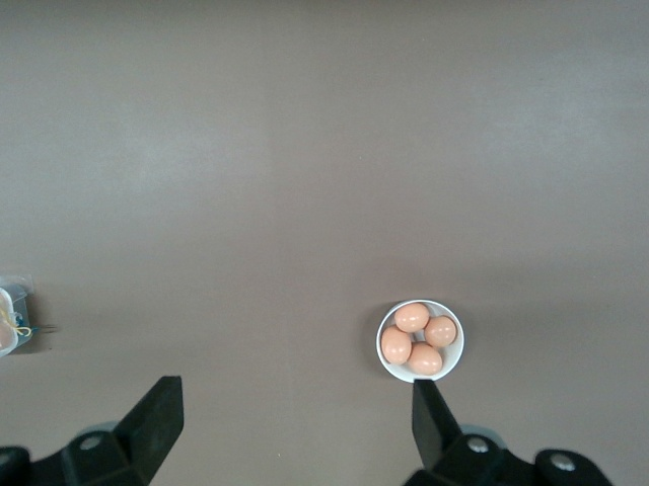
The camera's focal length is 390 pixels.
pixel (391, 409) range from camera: 0.591 meters
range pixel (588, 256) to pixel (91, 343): 0.743 meters
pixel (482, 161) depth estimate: 0.542 meters
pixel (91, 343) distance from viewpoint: 0.590 meters
